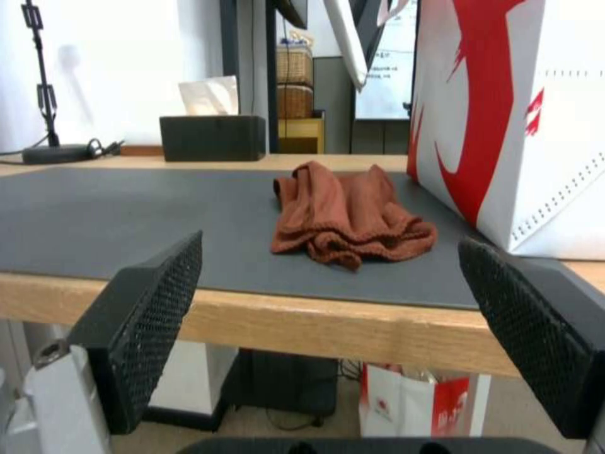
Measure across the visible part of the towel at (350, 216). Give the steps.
Actual size: about 12.6 cm
Opposite edges: (282, 212), (421, 221)
Size in pixels = sqrt((421 - 282)^2 + (221 - 212)^2) = 139 px
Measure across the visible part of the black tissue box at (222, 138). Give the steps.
Actual size: about 24.3 cm
Opposite edges: (162, 138), (265, 138)
Size in pixels = 265 - 162 = 103 px
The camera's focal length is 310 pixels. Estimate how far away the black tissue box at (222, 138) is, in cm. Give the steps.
Depth = focal length * actual size / size in pixels = 310 * 24.3 / 103 = 73.1 cm
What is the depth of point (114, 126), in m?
0.938
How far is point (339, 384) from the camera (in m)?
1.257
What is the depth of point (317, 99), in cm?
261.9
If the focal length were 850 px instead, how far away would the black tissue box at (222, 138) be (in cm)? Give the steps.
Depth = focal length * actual size / size in pixels = 850 * 24.3 / 103 = 200.5 cm
